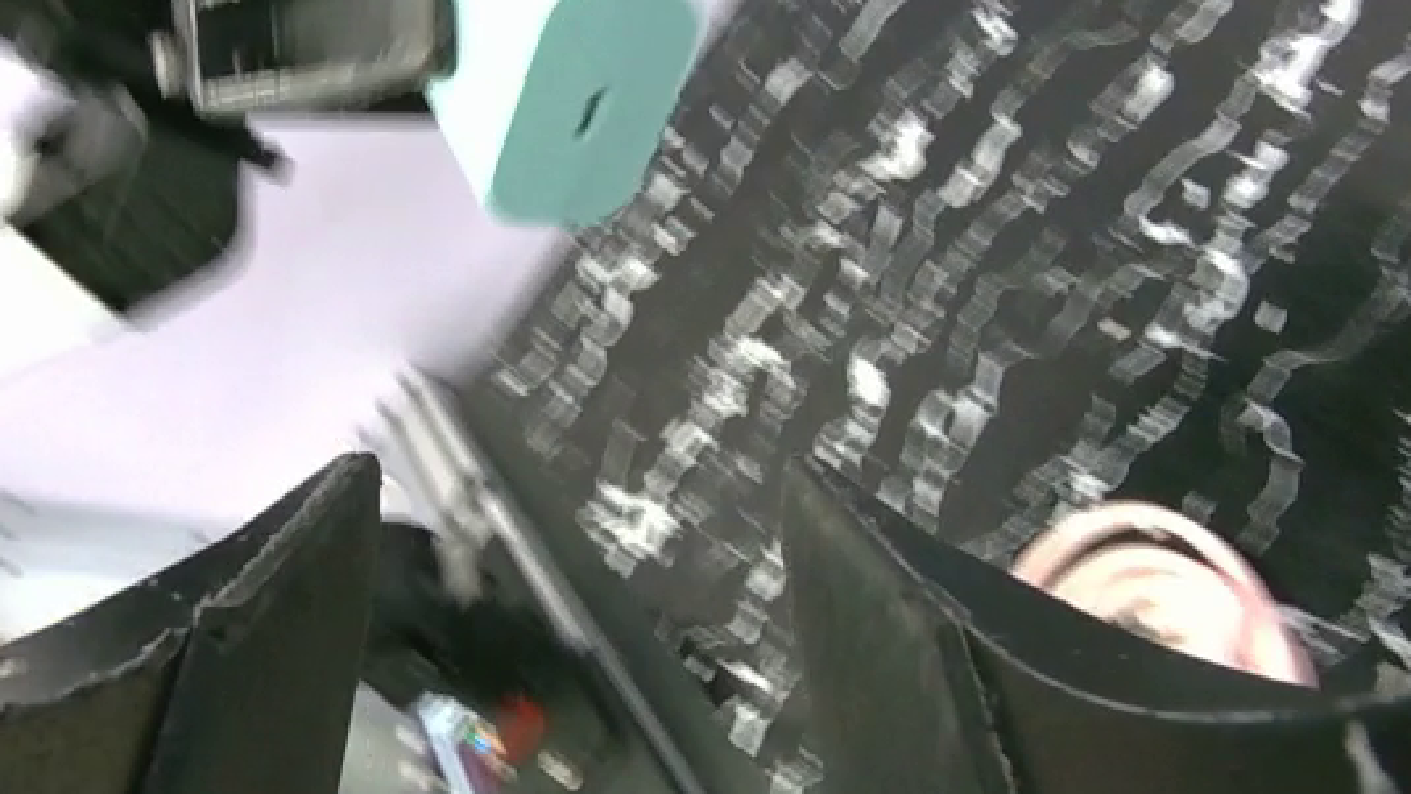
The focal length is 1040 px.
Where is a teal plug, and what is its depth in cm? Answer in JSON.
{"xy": [555, 101], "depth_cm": 15.1}
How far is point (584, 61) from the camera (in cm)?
14.8
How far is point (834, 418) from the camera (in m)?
0.54
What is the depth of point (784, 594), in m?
0.52
